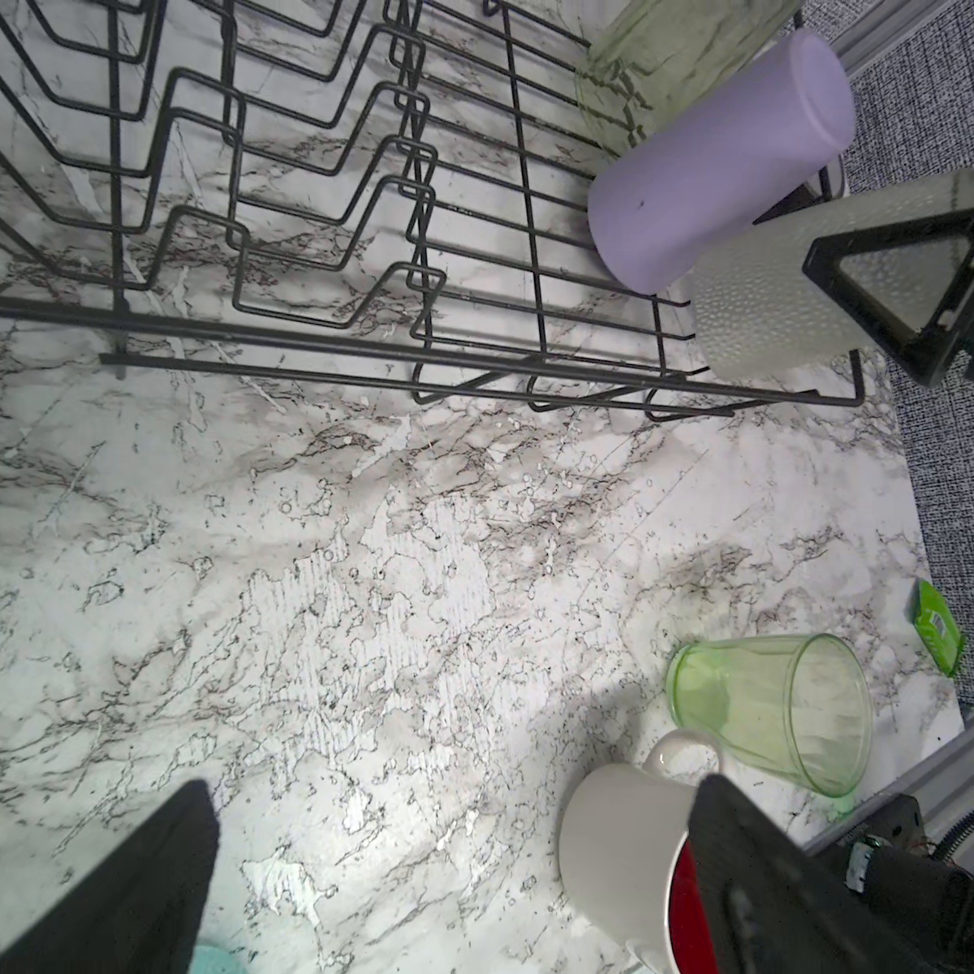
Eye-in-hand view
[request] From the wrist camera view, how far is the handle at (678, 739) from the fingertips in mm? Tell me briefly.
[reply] 285 millimetres from the fingertips.
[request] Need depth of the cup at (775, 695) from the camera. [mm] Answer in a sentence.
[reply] Its depth is about 297 millimetres.
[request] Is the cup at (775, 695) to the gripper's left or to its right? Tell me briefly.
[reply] Right, that's it.
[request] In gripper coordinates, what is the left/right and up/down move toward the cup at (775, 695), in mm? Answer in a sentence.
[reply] To center the cup at (775, 695) on the tool axis, the gripper moves 181 millimetres right and 136 millimetres down.
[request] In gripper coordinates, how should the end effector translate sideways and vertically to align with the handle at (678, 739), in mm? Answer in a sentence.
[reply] The gripper should go 141 millimetres right and 181 millimetres down.
